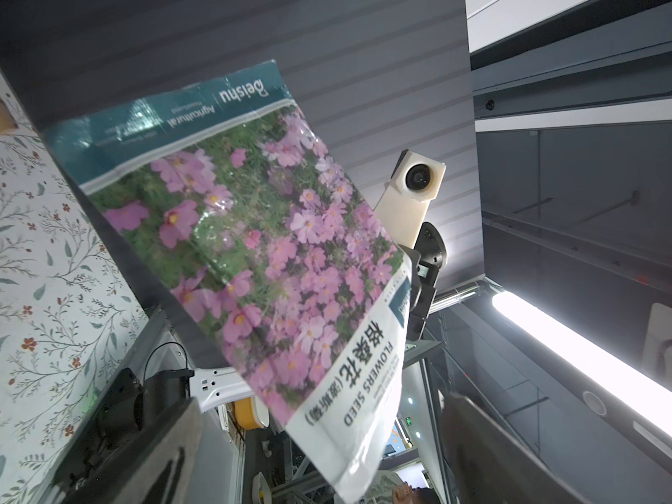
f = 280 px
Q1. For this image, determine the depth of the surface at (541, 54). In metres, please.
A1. 2.187 metres

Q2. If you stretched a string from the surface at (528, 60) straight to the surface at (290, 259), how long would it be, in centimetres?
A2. 296.0 centimetres

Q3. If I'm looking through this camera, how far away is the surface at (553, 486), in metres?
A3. 0.063 metres

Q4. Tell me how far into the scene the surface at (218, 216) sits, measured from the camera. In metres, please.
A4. 0.109 metres

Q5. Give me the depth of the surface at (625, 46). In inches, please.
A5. 69.8 inches

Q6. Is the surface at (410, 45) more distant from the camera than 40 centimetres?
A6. yes

